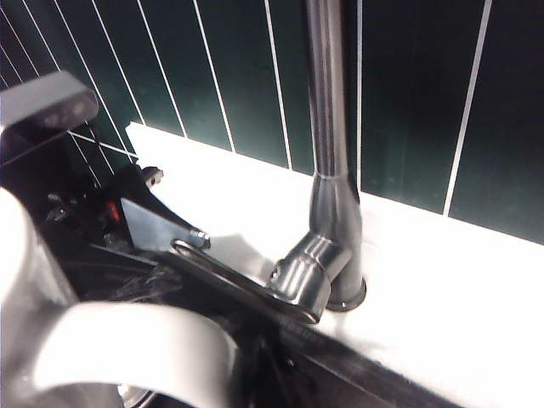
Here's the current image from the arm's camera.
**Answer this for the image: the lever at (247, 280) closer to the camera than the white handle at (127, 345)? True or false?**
False

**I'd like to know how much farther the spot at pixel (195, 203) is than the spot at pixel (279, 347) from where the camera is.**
154 mm

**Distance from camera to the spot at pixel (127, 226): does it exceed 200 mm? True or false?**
True

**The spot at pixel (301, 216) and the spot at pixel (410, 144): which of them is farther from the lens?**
The spot at pixel (301, 216)

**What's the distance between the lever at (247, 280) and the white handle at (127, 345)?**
189 mm

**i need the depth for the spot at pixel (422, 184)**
328 mm

